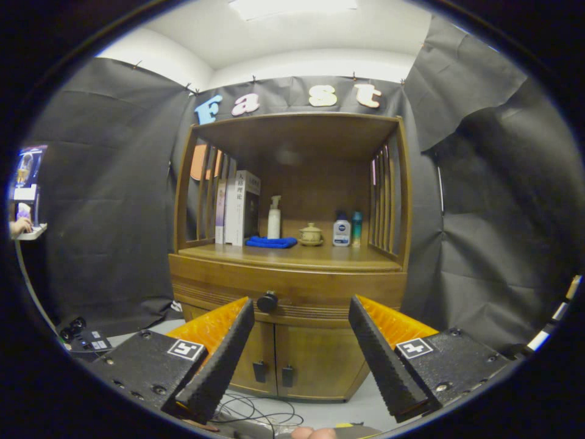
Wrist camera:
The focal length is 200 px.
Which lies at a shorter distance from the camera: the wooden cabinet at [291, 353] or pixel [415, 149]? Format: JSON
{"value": "wooden cabinet at [291, 353]"}
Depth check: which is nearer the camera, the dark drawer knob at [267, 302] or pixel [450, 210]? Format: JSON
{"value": "dark drawer knob at [267, 302]"}
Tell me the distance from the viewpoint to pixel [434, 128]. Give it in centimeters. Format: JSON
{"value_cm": 74.4}
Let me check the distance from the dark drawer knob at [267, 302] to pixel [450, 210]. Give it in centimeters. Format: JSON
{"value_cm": 96.4}
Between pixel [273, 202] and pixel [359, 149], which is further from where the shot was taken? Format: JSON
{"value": "pixel [273, 202]"}
